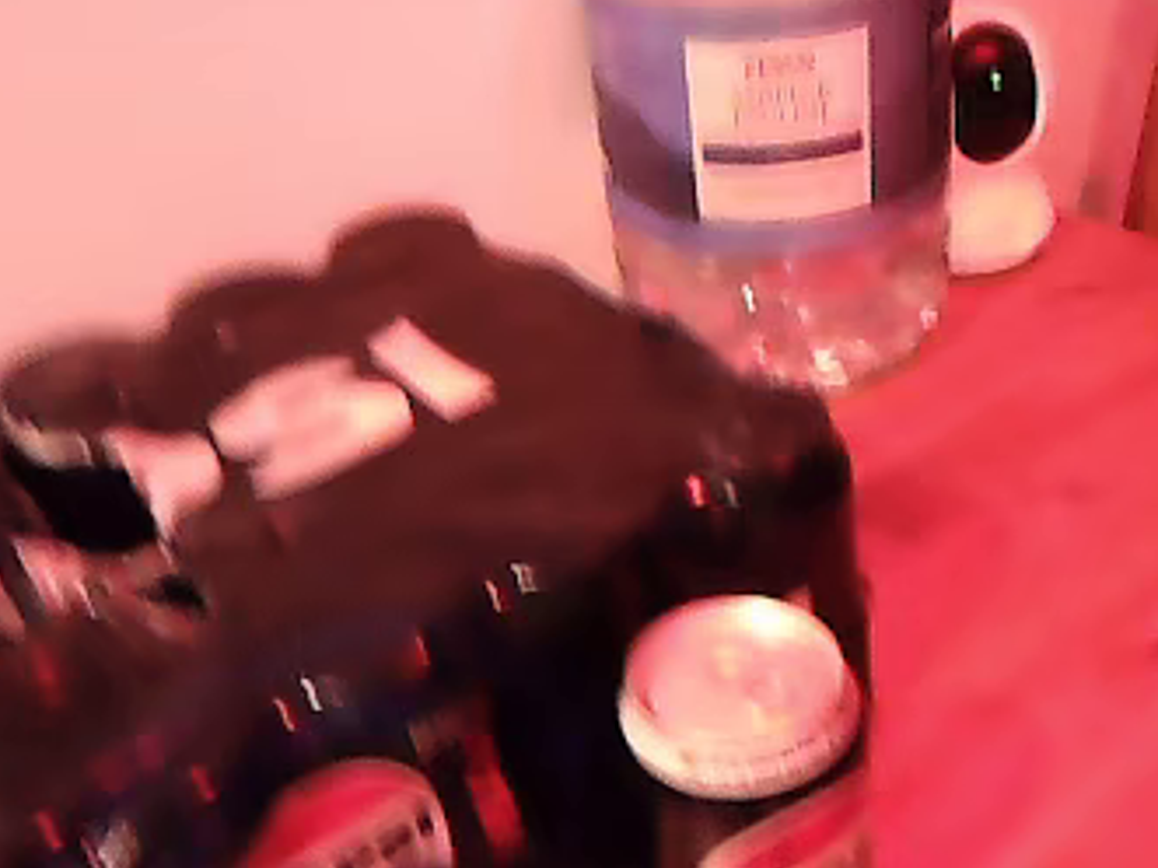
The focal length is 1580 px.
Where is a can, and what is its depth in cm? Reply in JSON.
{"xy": [739, 701], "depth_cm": 38.5}
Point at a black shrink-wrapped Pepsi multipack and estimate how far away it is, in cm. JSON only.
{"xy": [162, 673], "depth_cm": 40.2}
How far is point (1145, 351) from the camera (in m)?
0.721
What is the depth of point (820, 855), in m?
0.396
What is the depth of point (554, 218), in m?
0.701
